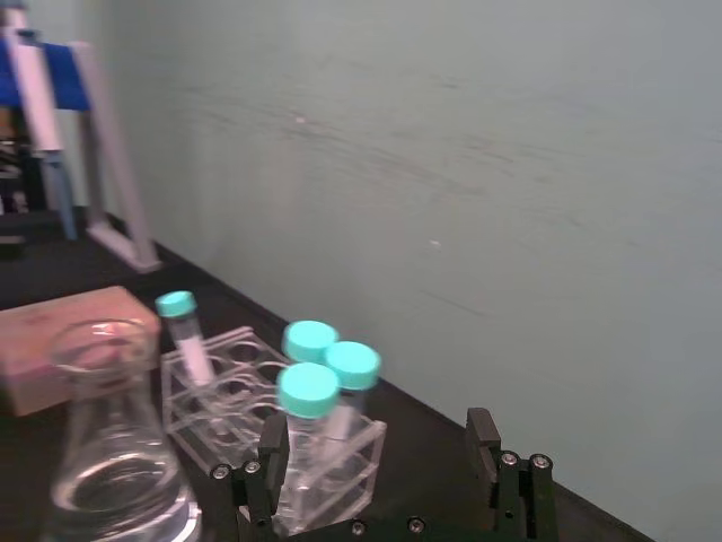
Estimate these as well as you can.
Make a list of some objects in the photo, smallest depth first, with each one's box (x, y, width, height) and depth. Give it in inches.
- glass erlenmeyer flask: [44, 320, 157, 222], 8.8 in
- pink box: [0, 286, 160, 130], 13.4 in

